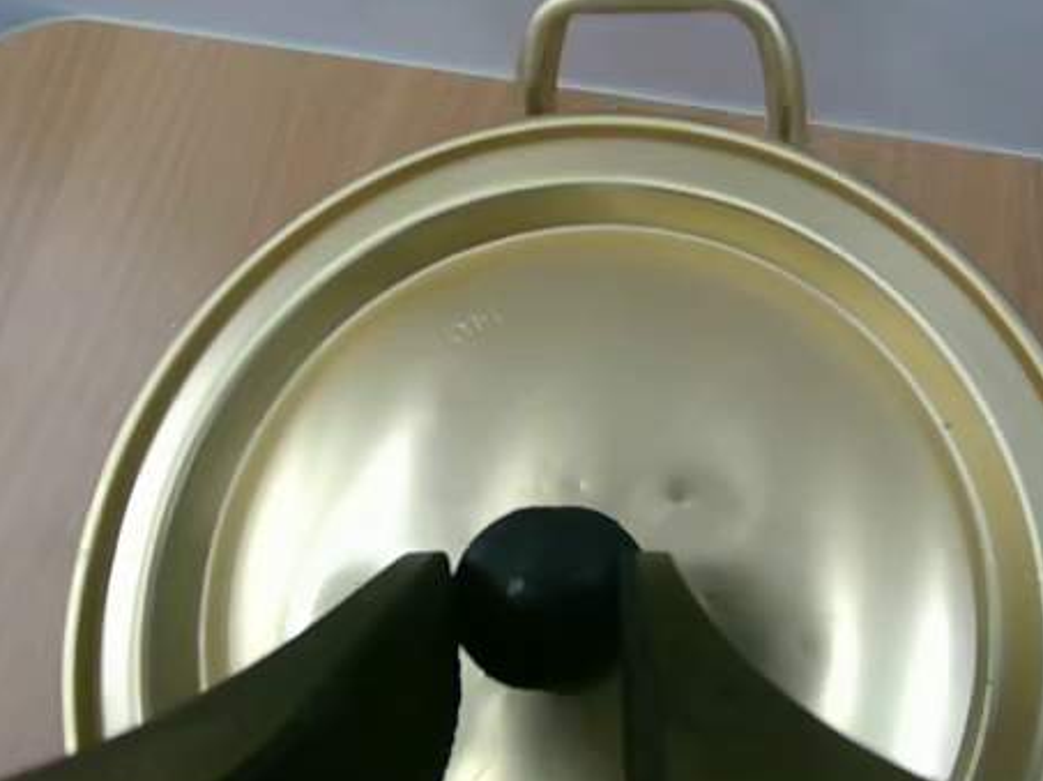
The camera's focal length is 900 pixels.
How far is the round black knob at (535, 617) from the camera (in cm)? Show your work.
Real size ≈ 2.5 cm
Edge pixels: (524, 687), (554, 507)
Size in pixels = √((554 − 524)² + (687 − 507)²) = 182 px
Distance = focal length × real size ÷ size in pixels = 900 × 2.5 ÷ 182 = 12.4 cm
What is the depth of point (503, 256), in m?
0.16
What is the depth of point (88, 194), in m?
0.26
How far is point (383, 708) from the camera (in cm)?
9.4
